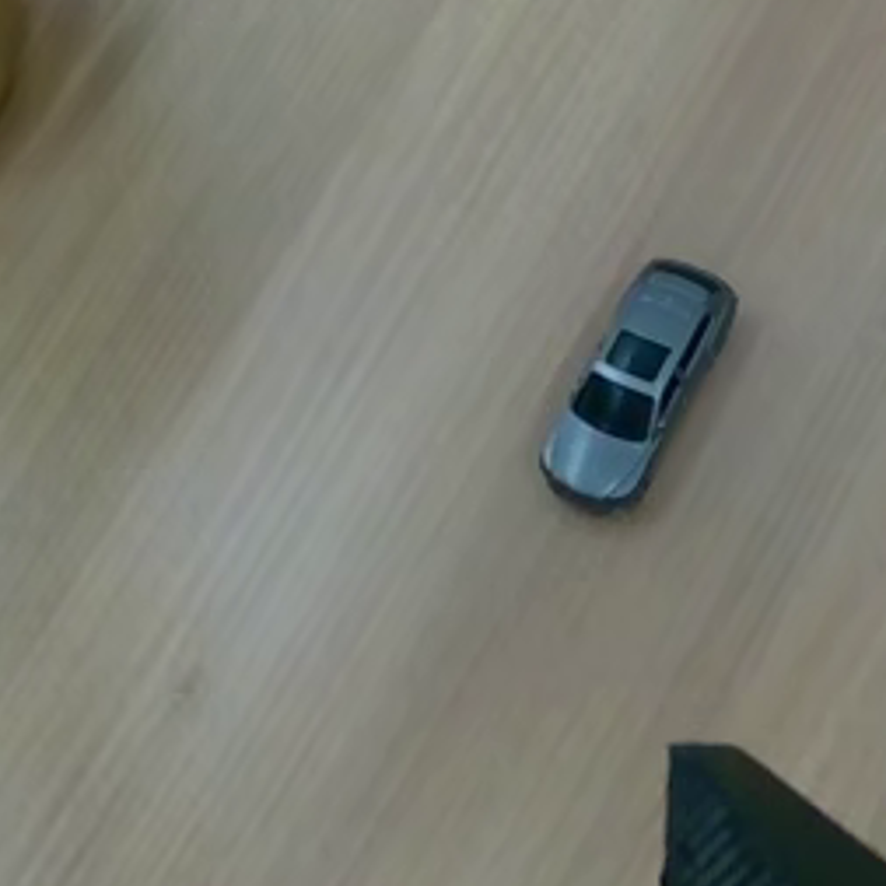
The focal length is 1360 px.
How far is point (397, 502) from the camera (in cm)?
34.9
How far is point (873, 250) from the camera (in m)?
0.350
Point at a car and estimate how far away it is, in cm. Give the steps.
Position in the image: (663, 341)
Edges: (573, 503), (701, 269)
Span in the image = sqrt((701 - 573)^2 + (503 - 269)^2) = 267 px
Real span: about 6.6 cm
Distance = focal length * real span / span in the image = 1360 * 6.6 / 267 = 33.6 cm
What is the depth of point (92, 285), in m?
0.383
